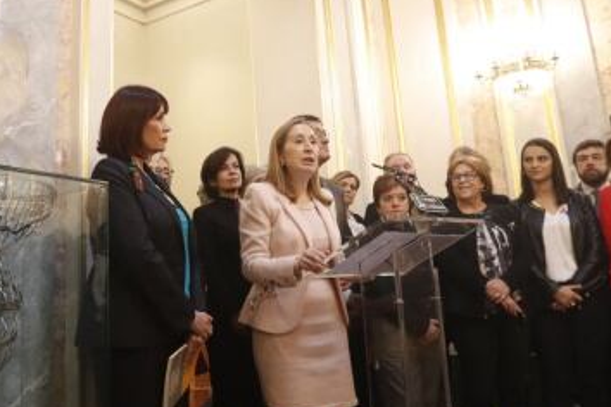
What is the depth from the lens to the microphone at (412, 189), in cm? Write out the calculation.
Opposite edges: (372, 165), (445, 214)
Real size across the line of sight ≈ 39.5 cm
Apparent size = √((445 − 372)² + (214 − 165)²) = 88 px
Focal length ≈ 650 px
Depth = focal length × real size / apparent size = 650 × 39.5 / 88 = 291.8 cm
